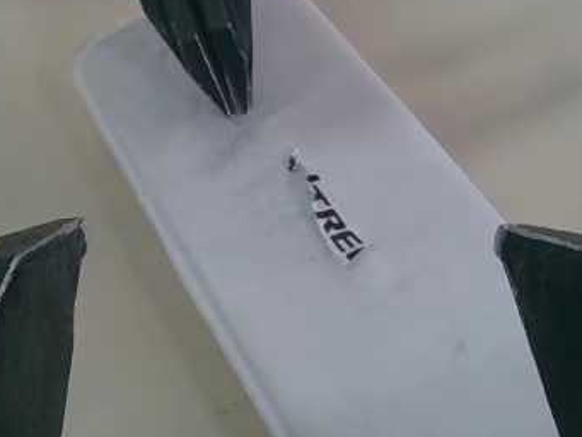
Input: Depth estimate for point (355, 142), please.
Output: The camera is 22 cm from point (355, 142).
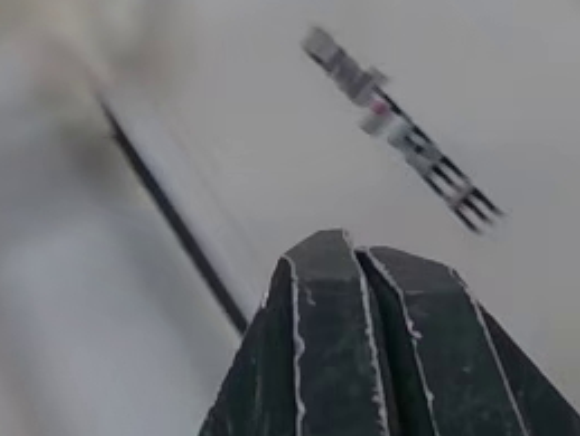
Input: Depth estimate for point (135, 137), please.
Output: The camera is 22 cm from point (135, 137).
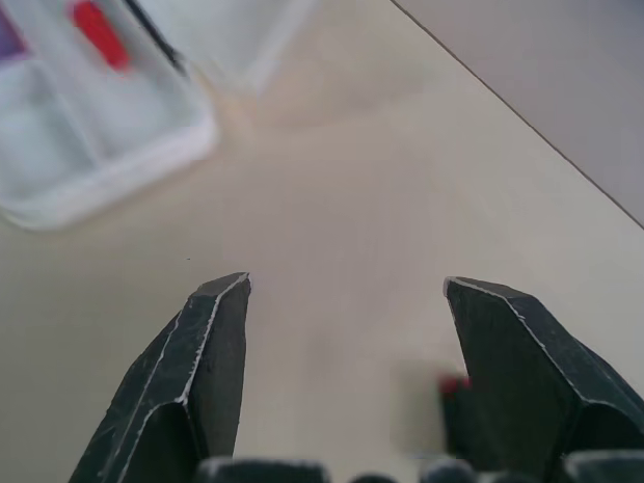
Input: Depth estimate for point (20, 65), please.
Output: The camera is 17 cm from point (20, 65).
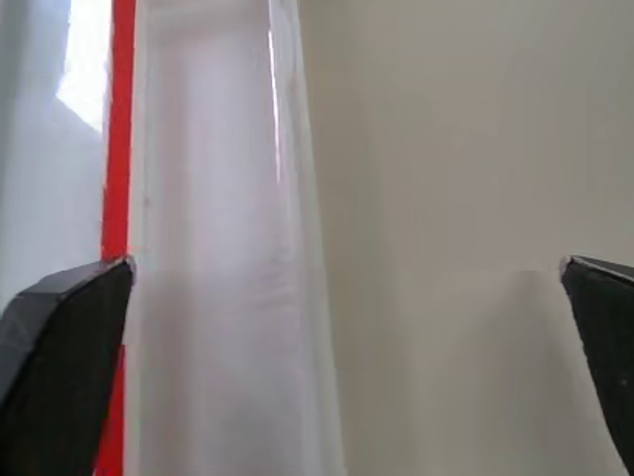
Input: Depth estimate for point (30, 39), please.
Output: The camera is 15 cm from point (30, 39).
